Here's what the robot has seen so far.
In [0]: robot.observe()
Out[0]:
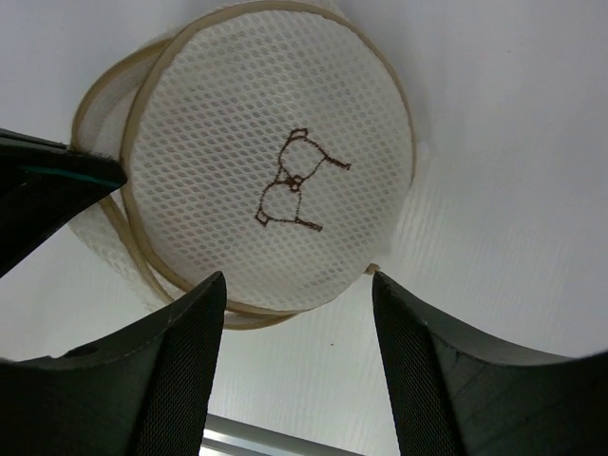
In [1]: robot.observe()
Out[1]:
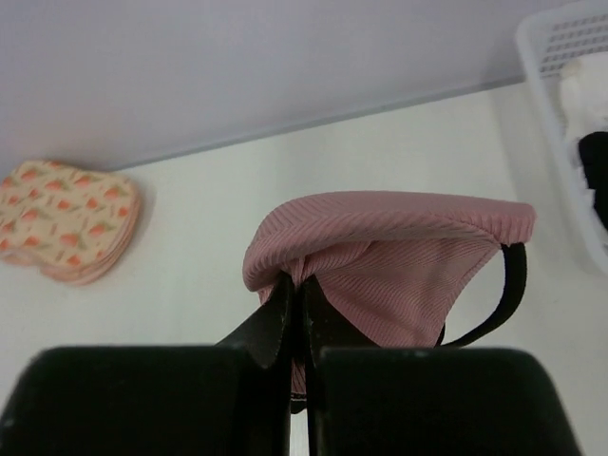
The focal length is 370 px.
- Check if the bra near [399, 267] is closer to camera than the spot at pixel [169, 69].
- yes
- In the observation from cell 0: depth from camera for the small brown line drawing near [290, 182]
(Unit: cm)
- 19.7 cm
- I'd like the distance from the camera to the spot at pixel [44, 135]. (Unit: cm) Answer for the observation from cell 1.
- 60.7 cm
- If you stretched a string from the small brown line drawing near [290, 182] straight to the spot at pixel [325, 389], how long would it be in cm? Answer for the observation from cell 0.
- 18.6 cm
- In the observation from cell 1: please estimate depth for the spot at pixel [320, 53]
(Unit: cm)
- 49.4 cm
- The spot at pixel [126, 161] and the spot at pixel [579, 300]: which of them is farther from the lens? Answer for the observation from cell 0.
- the spot at pixel [579, 300]
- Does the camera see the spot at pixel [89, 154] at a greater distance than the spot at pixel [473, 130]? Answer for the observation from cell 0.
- no
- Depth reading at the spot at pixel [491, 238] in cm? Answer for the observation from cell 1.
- 13.7 cm
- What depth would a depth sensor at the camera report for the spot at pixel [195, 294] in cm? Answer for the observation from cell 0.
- 12.0 cm
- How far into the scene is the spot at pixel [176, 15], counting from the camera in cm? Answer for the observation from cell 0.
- 25.7 cm
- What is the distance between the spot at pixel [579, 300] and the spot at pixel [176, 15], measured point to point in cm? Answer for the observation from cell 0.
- 34.5 cm
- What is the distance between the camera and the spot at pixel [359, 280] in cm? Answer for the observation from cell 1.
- 14.8 cm
